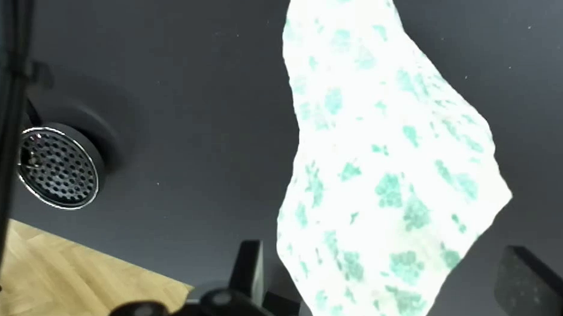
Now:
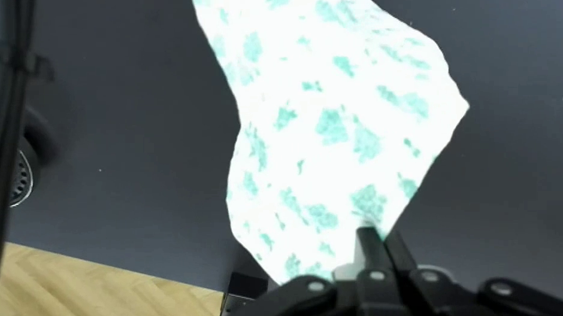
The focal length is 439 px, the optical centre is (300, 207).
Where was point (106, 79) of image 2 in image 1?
[176, 102]
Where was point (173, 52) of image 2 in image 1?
[239, 84]
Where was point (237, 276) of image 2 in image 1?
[271, 296]
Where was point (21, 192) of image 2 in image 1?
[86, 196]
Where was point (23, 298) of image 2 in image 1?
[61, 286]
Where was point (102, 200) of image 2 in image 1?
[155, 210]
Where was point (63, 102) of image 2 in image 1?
[134, 118]
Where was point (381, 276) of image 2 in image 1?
on the gripper
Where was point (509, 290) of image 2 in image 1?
on the gripper
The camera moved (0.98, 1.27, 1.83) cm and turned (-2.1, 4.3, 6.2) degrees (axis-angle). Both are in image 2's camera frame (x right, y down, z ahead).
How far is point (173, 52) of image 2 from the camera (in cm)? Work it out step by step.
Same point in image 1: (239, 84)
Lens distortion: small
With the camera's turn undone = (239, 84) rotated by (2.1, -4.3, -6.2) degrees = (190, 74)
Parallax in y = 74 - 52 = 22 px
Pixels from centre = 74 - 207 = -133 px
Depth = (focal length · move down - pixels from centre · move ahead) / parallax = (439 · 1.27 - (-133) · 1.83) / 22 = (557.53 - (-243.39)) / 22 = 800.92 / 22 = 36.4 cm
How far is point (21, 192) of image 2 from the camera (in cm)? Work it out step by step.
Same point in image 1: (86, 196)
Lens distortion: small
With the camera's turn undone = (86, 196) rotated by (2.1, -4.3, -6.2) degrees = (43, 205)
Parallax in x = 43 - 21 = 22 px
Pixels from centre = 43 - 300 = -257 px
Depth = (focal length · move right - pixels from centre · move ahead) / parallax = (439 · 0.98 - (-257) · 1.83) / 22 = (430.22 - (-470.31)) / 22 = 900.53 / 22 = 40.9 cm
